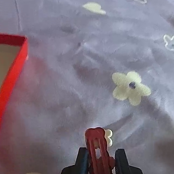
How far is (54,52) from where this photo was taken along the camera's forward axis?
0.629ft

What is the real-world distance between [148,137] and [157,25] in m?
0.22

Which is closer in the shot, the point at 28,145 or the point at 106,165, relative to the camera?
the point at 106,165

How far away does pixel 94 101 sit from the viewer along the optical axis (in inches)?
6.42

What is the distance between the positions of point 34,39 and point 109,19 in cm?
11.4

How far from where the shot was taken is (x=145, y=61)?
0.21 metres

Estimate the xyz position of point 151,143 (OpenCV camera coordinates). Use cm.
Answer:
(6.1, 5.3, 14.7)

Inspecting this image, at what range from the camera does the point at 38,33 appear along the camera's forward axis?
20.3cm

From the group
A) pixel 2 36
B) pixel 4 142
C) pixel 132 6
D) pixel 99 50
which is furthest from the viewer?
pixel 132 6

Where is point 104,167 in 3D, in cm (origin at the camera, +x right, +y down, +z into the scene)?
(1.1, 5.3, 10.4)

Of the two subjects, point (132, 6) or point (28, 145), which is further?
point (132, 6)

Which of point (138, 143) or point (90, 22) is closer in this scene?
point (138, 143)

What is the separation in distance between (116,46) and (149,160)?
140 mm

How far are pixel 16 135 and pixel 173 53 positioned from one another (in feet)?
0.79

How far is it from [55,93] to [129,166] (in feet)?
0.33

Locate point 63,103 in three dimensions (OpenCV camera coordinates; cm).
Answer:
(-2.1, 1.5, 15.7)

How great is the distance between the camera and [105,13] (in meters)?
0.25

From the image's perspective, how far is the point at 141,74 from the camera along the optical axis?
191mm

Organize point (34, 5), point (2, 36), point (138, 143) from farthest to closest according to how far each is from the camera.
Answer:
point (34, 5), point (2, 36), point (138, 143)

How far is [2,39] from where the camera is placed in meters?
0.17

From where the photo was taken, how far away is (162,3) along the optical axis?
0.34 meters

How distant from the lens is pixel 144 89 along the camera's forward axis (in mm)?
178

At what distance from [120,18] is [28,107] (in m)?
0.19
